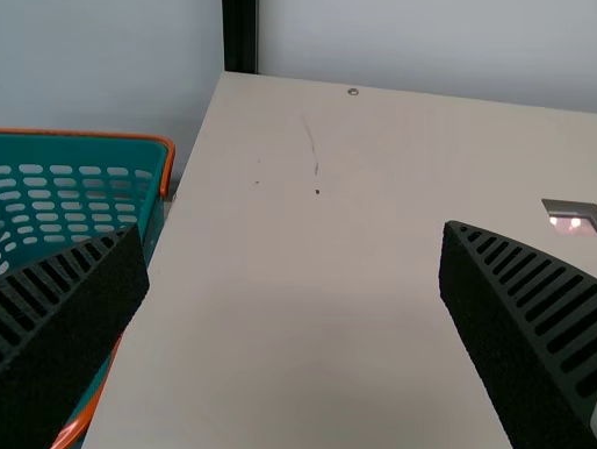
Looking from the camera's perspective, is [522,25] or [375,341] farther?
[522,25]

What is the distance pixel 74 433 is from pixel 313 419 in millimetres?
151

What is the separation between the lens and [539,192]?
459mm

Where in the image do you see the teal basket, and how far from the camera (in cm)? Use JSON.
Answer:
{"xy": [60, 178], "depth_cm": 57.2}

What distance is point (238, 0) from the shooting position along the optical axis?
52.3 cm

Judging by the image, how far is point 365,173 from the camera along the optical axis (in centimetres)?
45.6

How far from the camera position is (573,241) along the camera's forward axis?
0.41m

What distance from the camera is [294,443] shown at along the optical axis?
0.27 metres

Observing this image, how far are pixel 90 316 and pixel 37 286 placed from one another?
0.01 m

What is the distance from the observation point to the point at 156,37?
0.60 meters

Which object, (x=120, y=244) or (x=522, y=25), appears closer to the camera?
(x=120, y=244)

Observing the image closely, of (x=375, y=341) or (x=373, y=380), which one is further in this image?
(x=375, y=341)

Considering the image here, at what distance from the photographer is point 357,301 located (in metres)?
0.34

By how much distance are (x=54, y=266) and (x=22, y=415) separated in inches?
1.34

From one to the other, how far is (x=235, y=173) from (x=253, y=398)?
22.3 centimetres

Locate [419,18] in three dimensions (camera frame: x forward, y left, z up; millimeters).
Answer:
(563, -153, 259)

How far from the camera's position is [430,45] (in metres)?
0.59

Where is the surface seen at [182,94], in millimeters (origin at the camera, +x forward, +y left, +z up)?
(655, 164, 184)
